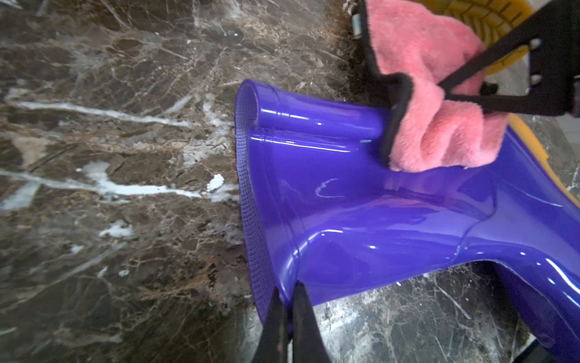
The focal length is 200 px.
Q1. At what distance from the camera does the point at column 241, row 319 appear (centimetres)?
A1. 11.4 centimetres

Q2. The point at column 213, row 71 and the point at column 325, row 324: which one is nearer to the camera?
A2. the point at column 325, row 324

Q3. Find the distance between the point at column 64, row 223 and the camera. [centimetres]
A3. 9.8 centimetres

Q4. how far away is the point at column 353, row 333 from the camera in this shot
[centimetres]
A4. 13.6 centimetres

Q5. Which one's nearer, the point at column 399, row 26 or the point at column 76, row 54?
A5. the point at column 76, row 54

